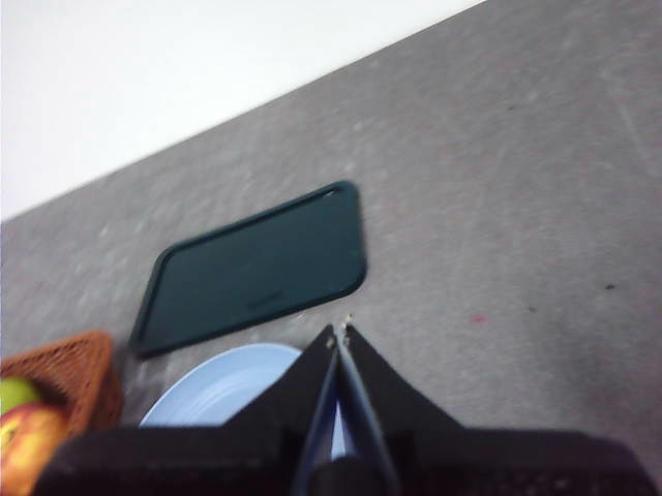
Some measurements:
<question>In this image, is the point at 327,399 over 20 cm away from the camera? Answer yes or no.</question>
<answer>No.</answer>
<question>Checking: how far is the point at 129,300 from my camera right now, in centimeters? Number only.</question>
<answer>55.6</answer>
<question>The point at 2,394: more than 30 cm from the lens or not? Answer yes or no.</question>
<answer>Yes.</answer>
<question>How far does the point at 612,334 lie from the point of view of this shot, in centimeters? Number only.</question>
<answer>29.8</answer>
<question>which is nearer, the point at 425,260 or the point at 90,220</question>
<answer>point at 425,260</answer>
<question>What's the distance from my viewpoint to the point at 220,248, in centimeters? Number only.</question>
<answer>54.0</answer>
